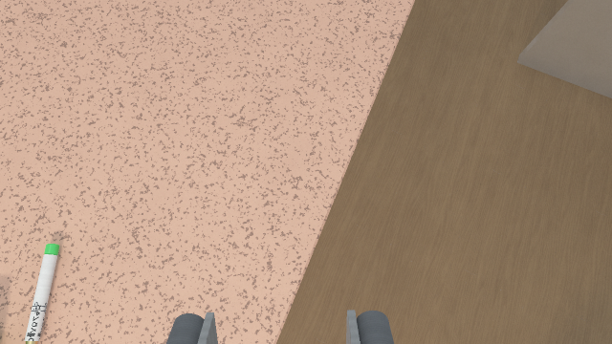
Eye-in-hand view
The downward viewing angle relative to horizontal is 70 deg.
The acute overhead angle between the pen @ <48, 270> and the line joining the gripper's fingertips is 88 deg.
